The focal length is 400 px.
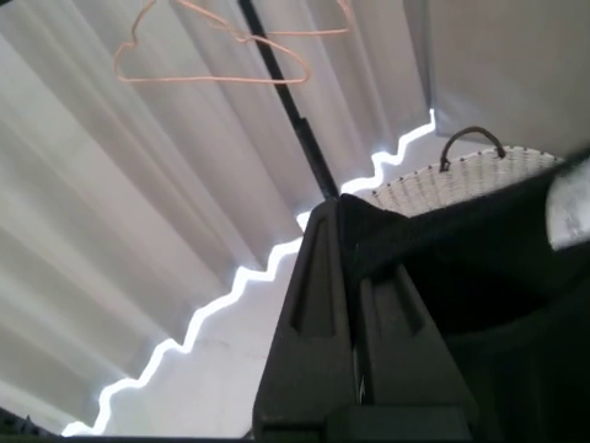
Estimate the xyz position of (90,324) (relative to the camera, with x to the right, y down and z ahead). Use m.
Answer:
(-0.629, 0.316, 1.239)

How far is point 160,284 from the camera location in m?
1.337

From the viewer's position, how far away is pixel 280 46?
1.257 m

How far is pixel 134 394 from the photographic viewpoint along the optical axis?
136.6 centimetres

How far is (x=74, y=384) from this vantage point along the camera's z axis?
1272mm

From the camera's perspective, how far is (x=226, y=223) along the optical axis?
1.396m

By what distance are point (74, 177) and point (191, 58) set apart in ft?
1.489

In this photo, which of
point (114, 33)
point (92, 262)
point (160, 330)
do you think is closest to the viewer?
point (114, 33)

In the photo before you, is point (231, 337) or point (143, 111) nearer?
point (143, 111)

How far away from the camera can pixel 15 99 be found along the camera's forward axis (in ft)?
3.058

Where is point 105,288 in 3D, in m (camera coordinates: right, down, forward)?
(-0.577, 0.204, 1.226)

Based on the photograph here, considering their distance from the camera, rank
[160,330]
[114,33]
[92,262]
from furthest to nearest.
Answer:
[160,330]
[92,262]
[114,33]

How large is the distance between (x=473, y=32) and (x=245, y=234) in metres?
1.104

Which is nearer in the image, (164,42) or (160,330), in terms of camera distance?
(164,42)

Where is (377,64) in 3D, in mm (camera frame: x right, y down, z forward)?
(314, -594, 1513)

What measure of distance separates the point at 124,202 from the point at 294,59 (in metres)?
0.698

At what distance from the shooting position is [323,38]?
1.339m

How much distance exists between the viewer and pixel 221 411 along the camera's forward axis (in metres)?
1.229

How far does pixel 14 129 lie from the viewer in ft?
3.138

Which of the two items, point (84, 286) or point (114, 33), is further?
point (84, 286)

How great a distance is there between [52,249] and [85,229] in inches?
3.80

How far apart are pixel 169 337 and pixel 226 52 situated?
972 mm

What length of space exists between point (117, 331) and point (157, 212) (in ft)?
1.372
